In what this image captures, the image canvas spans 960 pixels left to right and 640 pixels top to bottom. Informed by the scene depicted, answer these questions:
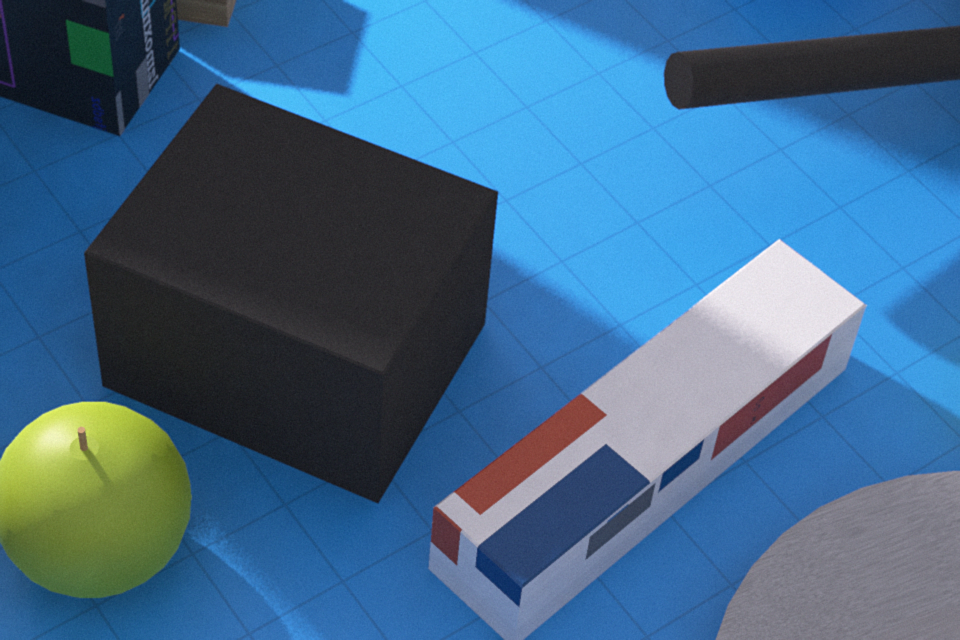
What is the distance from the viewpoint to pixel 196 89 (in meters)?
0.853

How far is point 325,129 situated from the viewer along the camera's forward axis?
737mm

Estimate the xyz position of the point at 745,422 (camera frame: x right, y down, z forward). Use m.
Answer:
(0.094, 0.036, 0.732)

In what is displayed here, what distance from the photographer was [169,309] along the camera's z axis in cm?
69.9

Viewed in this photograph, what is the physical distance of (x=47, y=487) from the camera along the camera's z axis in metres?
0.661

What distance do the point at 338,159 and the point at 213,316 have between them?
0.256 feet

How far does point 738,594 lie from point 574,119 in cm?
24.4

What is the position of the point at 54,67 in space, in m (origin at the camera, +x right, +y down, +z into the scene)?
(-0.168, -0.100, 0.815)

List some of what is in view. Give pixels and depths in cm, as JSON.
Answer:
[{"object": "box", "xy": [292, 289], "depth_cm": 69.1}]

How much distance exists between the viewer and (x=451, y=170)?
834 mm

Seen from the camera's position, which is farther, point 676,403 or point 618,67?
point 618,67

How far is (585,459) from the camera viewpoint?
70.0 cm

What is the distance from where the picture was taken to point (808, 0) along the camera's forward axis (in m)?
0.909

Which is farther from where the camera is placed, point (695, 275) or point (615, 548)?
point (695, 275)

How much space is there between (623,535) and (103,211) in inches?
9.80

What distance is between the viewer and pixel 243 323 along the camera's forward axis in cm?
68.5

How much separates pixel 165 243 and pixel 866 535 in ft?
0.858

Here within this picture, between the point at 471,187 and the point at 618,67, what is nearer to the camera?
the point at 471,187
